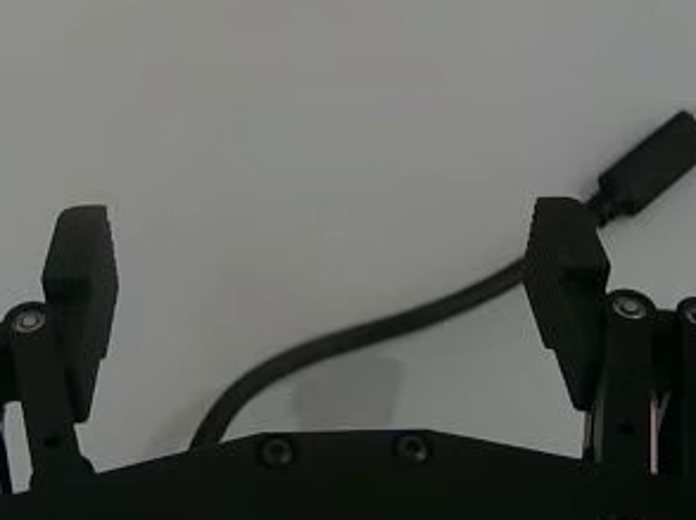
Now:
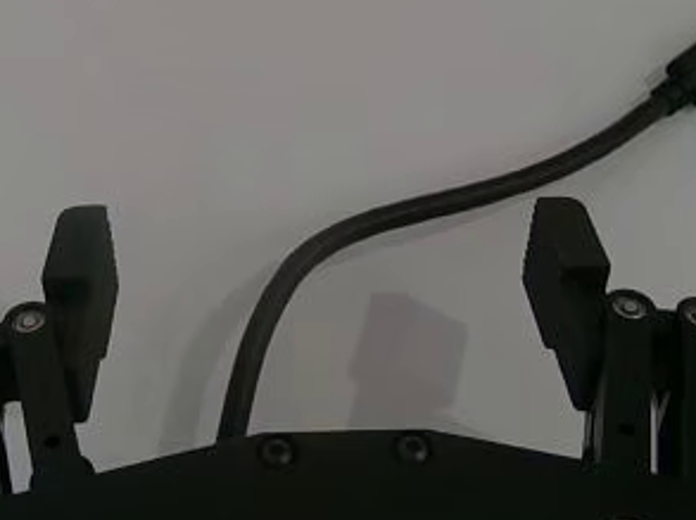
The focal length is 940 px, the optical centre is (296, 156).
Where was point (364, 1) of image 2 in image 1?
[313, 108]
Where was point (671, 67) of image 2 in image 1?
[602, 179]
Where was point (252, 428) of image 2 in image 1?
out of view
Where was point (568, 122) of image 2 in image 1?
[507, 230]
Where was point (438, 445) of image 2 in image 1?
on the gripper
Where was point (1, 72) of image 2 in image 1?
out of view
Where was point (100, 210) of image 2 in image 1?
on the gripper
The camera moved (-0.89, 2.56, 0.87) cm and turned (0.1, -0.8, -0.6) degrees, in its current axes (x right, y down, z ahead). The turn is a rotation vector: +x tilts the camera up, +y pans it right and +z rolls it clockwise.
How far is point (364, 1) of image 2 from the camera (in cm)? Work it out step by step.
Same point in image 1: (313, 108)
Lens distortion: small
Corrected for the turn = (313, 108) rotated by (-0.1, 0.8, 0.6) degrees = (327, 110)
Disparity in y = 110 − 1 = 109 px
Pixels from centre = 110 − 156 = -46 px
Depth = (focal length × move down − pixels from centre × move ahead) ÷ disparity = (940 × 2.56 − (-46) × 0.87) ÷ 109 = (2406.4 − (-40.02)) ÷ 109 = 2446.42 ÷ 109 = 22.4 cm
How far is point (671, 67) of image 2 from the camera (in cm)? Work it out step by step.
Same point in image 1: (602, 179)
Lens distortion: small
Corrected for the turn = (602, 179) rotated by (-0.1, 0.8, 0.6) degrees = (616, 184)
Disparity in y = 184 − 67 = 117 px
Pixels from centre = 184 − 156 = 28 px
Depth = (focal length × move down − pixels from centre × move ahead) ÷ disparity = (940 × 2.56 − 28 × 0.87) ÷ 117 = (2406.4 − 24.36) ÷ 117 = 2382.04 ÷ 117 = 20.4 cm
